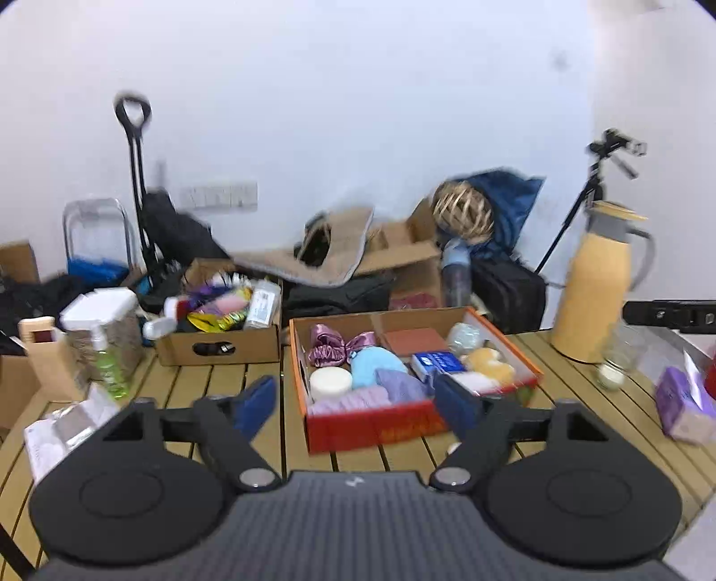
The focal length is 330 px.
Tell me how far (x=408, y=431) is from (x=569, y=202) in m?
1.327

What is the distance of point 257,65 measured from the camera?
815 millimetres

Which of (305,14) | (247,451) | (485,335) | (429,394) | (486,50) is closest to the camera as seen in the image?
(247,451)

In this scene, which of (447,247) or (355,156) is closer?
(447,247)

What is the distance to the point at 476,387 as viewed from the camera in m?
0.414

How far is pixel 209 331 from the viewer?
0.503m

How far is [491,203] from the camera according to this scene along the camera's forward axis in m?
0.950

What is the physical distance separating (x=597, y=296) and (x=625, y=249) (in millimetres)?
112

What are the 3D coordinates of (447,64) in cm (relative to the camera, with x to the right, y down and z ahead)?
(31.0, -80.6, 90.9)

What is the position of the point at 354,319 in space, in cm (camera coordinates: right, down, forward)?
(-0.4, 3.5, 56.0)

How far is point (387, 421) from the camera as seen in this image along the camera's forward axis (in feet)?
1.197

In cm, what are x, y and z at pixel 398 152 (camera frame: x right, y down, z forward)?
(13.8, -48.0, 101.4)

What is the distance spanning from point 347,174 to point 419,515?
1.063 meters

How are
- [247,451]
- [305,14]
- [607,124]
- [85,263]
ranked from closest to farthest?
[247,451]
[305,14]
[85,263]
[607,124]

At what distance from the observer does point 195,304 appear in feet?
1.803

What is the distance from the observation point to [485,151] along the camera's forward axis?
1.060 m

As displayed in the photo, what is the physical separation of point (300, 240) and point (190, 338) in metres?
0.649

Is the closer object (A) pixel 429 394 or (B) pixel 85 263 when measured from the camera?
(A) pixel 429 394

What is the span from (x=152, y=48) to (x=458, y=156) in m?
1.125

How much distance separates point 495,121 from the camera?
1019 mm

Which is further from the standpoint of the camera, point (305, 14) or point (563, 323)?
point (305, 14)

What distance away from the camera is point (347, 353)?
53.1 cm

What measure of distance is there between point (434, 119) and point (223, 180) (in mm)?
723
